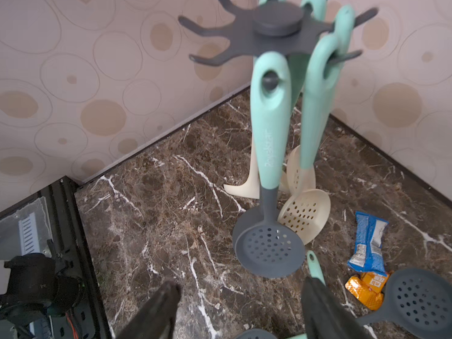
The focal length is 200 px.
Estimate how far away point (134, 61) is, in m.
0.511
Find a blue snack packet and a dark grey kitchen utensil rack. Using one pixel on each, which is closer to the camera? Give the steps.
Blue snack packet: at (368, 241), depth ≈ 40.3 cm
Dark grey kitchen utensil rack: at (278, 20), depth ≈ 10.4 cm
Comparison: 10.4 < 40.3
Closer to the camera: dark grey kitchen utensil rack
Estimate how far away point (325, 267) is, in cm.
41.2
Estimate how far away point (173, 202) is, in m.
0.514
